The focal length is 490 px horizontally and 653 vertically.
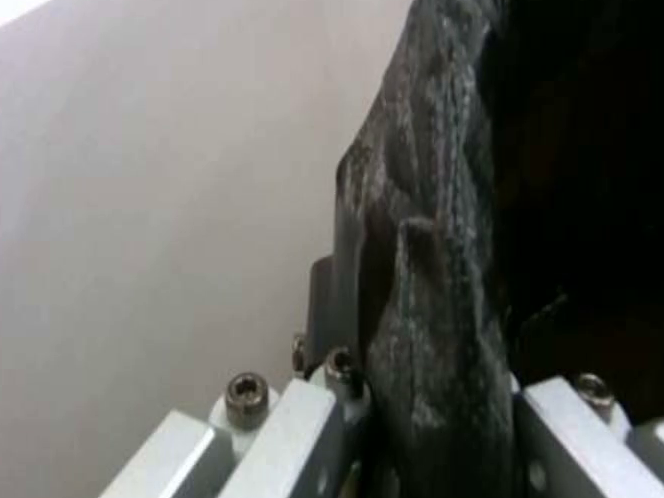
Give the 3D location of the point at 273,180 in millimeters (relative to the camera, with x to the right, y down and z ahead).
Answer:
(-25, -23, 216)

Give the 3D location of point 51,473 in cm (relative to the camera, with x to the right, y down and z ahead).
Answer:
(-8.1, 4.9, 14.2)

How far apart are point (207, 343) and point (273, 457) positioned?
127mm

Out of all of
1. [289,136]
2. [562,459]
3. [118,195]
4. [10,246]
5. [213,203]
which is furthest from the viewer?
[289,136]

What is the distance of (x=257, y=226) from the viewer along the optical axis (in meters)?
0.213

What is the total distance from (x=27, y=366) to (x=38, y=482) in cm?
2.8

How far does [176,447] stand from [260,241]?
14.0cm

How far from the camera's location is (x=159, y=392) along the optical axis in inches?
6.97

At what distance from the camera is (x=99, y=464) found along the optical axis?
159 mm

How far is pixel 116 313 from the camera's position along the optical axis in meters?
0.152

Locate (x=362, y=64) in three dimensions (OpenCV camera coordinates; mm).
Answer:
(18, -77, 274)

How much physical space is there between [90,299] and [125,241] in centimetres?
1.6

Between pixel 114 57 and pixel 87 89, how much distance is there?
0.035 feet

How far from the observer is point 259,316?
0.228 m

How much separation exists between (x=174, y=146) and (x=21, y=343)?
2.44 inches

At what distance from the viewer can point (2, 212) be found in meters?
0.116

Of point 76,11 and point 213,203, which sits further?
point 213,203

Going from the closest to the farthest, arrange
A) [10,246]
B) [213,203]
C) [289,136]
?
[10,246] < [213,203] < [289,136]

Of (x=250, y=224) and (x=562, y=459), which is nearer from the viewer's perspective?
(x=562, y=459)

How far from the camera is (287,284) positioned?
0.247m

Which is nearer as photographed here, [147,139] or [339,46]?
[147,139]

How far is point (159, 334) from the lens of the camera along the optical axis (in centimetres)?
17.1

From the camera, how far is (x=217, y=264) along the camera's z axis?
0.193 meters
